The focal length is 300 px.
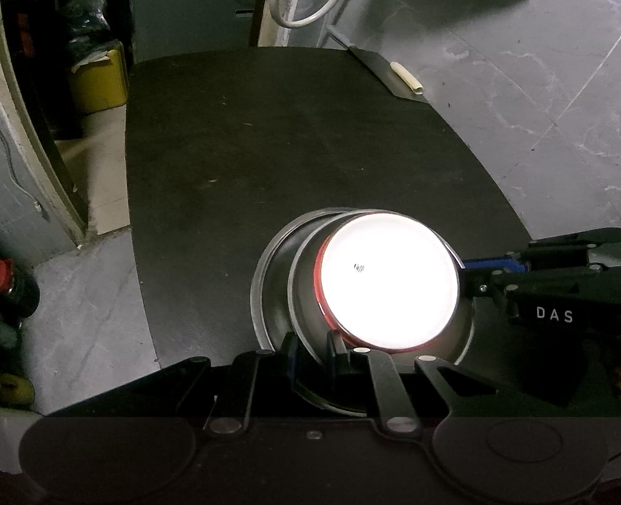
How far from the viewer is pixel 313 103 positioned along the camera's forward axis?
420mm

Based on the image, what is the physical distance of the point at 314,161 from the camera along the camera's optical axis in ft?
1.172

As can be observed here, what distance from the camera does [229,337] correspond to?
0.789 feet

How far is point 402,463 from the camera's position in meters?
0.047

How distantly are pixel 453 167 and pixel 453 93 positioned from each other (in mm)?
157

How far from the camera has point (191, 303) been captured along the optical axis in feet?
0.808

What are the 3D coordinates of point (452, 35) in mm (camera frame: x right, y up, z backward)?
(241, 387, -394)

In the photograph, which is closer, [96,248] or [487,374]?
[487,374]

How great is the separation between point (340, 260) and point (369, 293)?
0.027 metres

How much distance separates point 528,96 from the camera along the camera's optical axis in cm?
32.5

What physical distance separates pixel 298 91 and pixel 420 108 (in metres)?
0.227

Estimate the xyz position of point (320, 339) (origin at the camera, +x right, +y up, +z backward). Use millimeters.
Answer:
(6, -50, -172)

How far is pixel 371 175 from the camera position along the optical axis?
0.369 metres

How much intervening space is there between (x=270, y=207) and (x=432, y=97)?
16.06 inches

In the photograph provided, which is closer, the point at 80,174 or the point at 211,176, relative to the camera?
the point at 211,176

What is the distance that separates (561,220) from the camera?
340 mm

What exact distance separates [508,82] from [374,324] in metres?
0.444

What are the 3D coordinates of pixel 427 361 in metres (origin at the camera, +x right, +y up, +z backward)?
(0.039, -0.036, -0.093)

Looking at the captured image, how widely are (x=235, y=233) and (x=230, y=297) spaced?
64mm

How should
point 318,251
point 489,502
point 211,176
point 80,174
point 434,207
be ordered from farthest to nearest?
point 80,174 > point 434,207 > point 211,176 > point 318,251 > point 489,502

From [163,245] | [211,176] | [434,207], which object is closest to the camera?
[163,245]

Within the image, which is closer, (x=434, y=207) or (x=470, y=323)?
(x=470, y=323)

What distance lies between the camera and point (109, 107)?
127.8 centimetres
